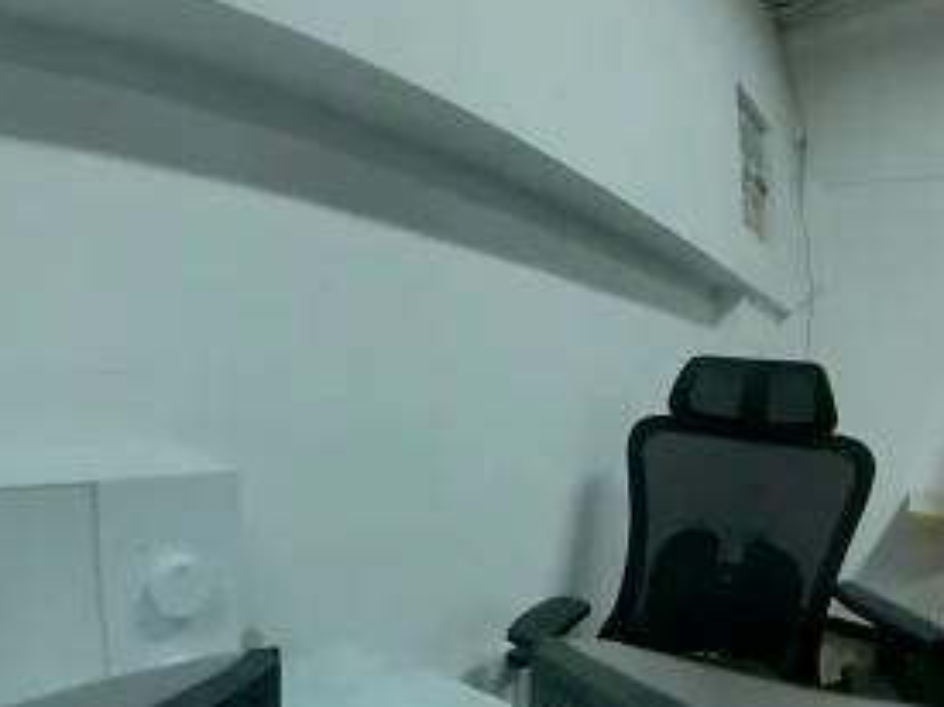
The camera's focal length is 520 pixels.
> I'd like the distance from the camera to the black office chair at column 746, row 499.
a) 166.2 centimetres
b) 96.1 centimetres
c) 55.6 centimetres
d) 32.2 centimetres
b
